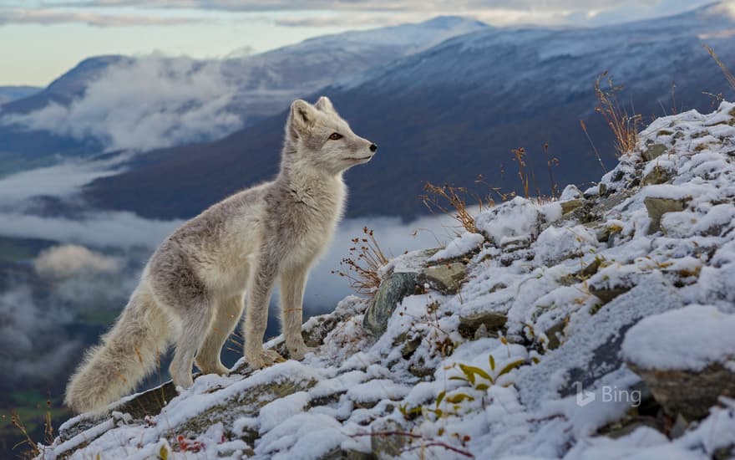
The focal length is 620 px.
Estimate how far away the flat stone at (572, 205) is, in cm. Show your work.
Opposite edges: (560, 206), (584, 200)
True size ≈ 30.0 cm
Size in pixels = √((584 - 560)² + (206 - 200)²) = 25 px
Depth = focal length · true size / size in pixels = 620 · 30.0 / 25 = 744.0 cm
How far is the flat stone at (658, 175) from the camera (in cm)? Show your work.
Opposite edges: (642, 178), (670, 176)
True size ≈ 30.2 cm
Size in pixels = √((670 - 642)² + (178 - 176)²) = 28 px
Depth = focal length · true size / size in pixels = 620 · 30.2 / 28 = 668.7 cm
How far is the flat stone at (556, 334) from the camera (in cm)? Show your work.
Opposite edges: (564, 319), (551, 349)
True size ≈ 23.9 cm
Size in pixels = √((564 - 551)² + (349 - 319)²) = 33 px
Depth = focal length · true size / size in pixels = 620 · 23.9 / 33 = 449.0 cm
